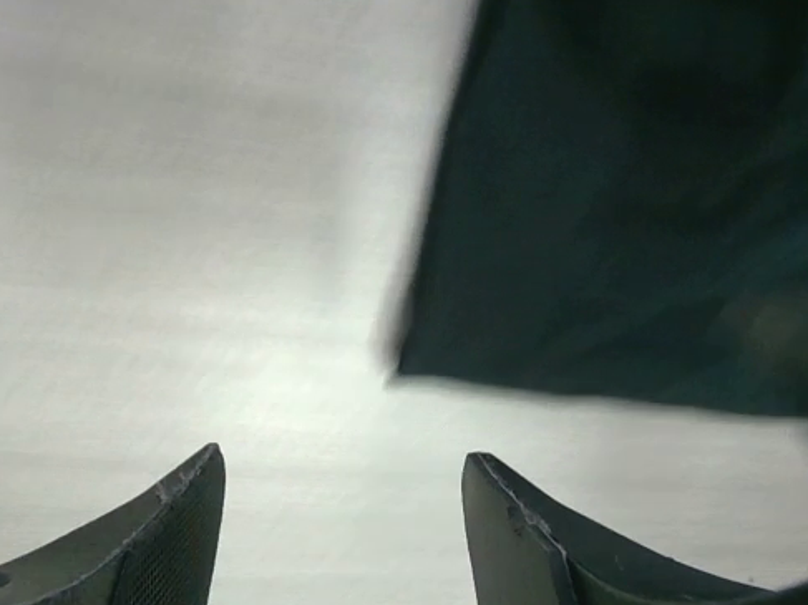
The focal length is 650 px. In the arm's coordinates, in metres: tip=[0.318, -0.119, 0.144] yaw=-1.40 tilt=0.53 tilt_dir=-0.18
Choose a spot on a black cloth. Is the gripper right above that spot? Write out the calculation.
Black cloth: pixel (666, 153)
Going straight down, the gripper lands at: (288, 307)
Gap right in the image ≈ 0.153 m
Gap up in the image ≈ 0.061 m
Image right, in the arm's axes = (cos(yaw), sin(yaw)) = (cos(-1.40), sin(-1.40)) = (0.170, -0.985)
Image up, in the arm's axes = (-sin(yaw), cos(yaw)) = (0.985, 0.170)
Move = gap right × image right + gap up × image up = 0.153 × (0.170, -0.985) + 0.061 × (0.985, 0.170) = (0.086, -0.140) m
Target = tip + move = (0.318, -0.119) + (0.086, -0.140) = (0.404, -0.259) m
Length of the move = √(0.086² + (-0.140)²) = 0.164 m
Lined up (within 0.02 m)? 0.164 ≥ 0.02, so no
